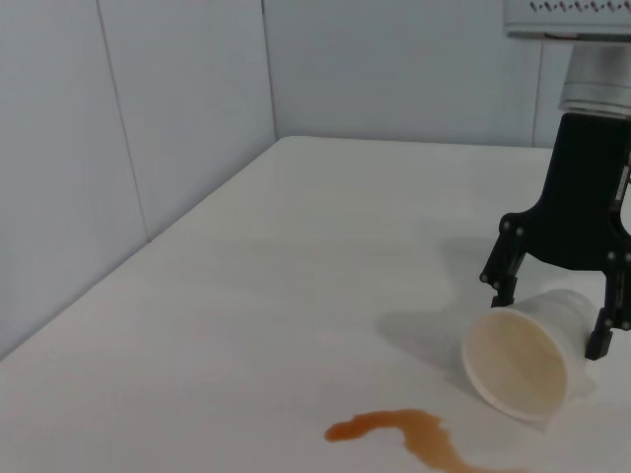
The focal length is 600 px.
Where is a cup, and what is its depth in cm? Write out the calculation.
Position in the image: (523, 354)
Edges: (469, 379), (584, 345)
Span in pixels = √((584 - 469)² + (379 - 345)²) = 120 px
Real span ≈ 7.8 cm
Distance = focal length · real span / span in pixels = 600 · 7.8 / 120 = 39.0 cm
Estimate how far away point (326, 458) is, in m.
0.374
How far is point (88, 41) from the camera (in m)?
0.545
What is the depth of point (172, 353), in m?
0.477
